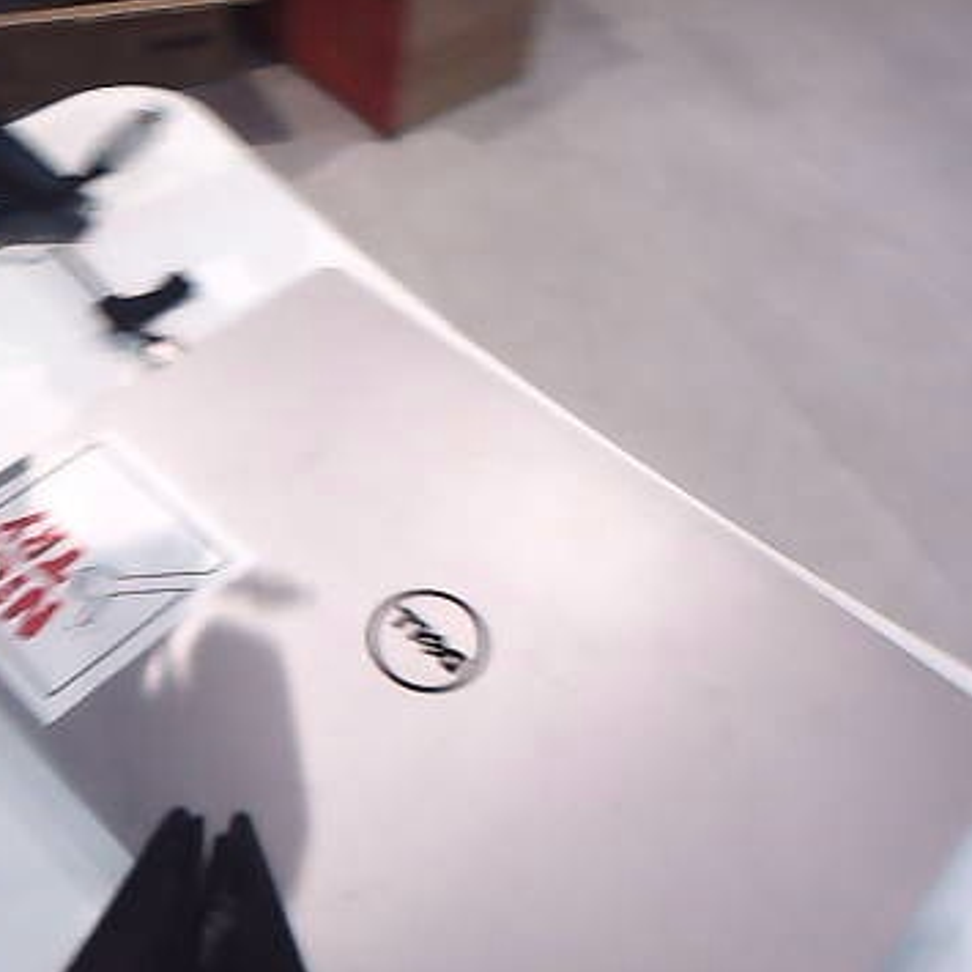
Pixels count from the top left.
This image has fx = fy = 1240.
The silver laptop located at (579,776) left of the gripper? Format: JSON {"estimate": false}
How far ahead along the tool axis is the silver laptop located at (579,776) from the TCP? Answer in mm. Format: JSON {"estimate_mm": 209}
